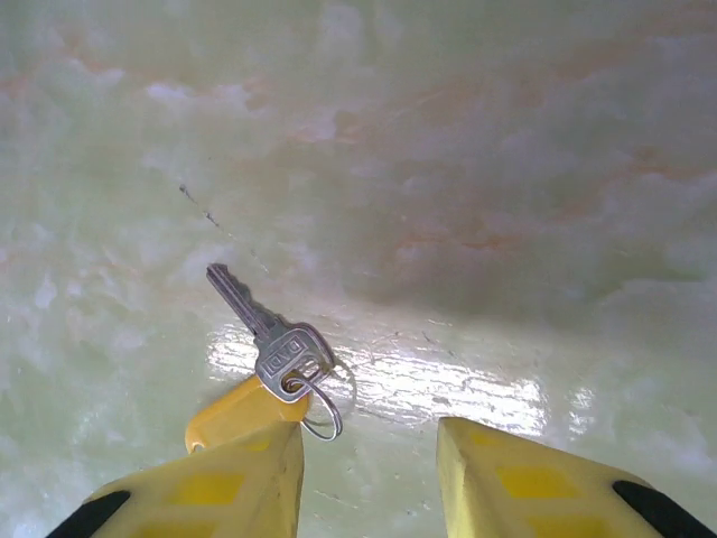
For alignment with the yellow key tag, is a rightward move of the end effector required? Answer in JSON. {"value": false}
Determine if the end effector, advanced 8 cm along its pointing direction, would still be short of the yellow key tag. Answer in JSON. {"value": false}
